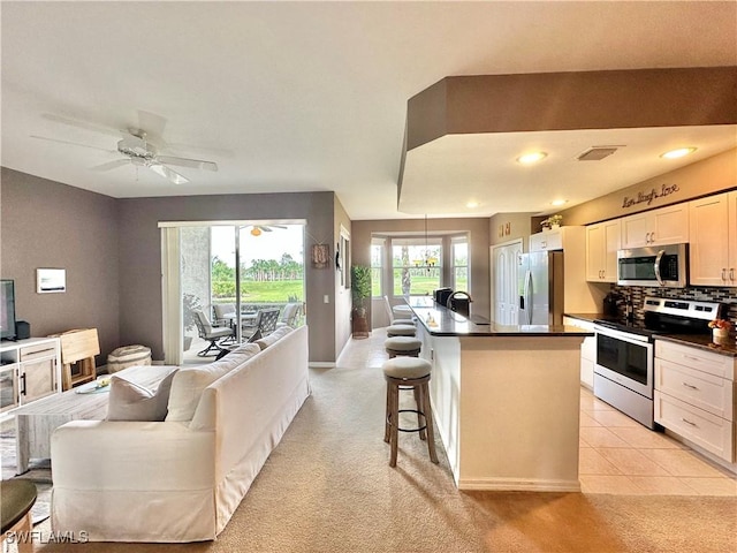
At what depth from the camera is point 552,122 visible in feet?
6.73

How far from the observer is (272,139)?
312 centimetres

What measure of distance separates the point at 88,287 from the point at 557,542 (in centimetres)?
603

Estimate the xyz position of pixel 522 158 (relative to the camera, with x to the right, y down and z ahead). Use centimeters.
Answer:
(118, -90, 256)

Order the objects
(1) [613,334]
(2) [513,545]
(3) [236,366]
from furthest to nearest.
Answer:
1. (1) [613,334]
2. (3) [236,366]
3. (2) [513,545]

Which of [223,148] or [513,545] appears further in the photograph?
[223,148]

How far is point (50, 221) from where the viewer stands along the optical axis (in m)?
4.30

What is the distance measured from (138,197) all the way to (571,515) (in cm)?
647

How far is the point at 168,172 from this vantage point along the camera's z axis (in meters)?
3.28

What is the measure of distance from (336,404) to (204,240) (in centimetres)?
377

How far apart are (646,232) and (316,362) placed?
14.3 feet

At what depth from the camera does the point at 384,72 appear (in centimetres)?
203

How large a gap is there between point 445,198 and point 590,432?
8.87 ft

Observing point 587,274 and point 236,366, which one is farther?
point 587,274

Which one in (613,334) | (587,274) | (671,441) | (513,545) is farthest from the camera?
(587,274)

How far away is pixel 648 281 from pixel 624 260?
38 centimetres

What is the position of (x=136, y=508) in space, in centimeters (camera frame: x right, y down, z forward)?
(-124, 124, 179)

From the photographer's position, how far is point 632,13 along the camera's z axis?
1554mm

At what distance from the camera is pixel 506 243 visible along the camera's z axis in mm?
6520

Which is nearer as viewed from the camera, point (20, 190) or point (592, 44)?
point (592, 44)

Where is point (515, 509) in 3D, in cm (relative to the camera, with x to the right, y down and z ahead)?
(88, 140, 201)

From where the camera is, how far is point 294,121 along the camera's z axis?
2.73m

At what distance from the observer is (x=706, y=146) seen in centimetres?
243
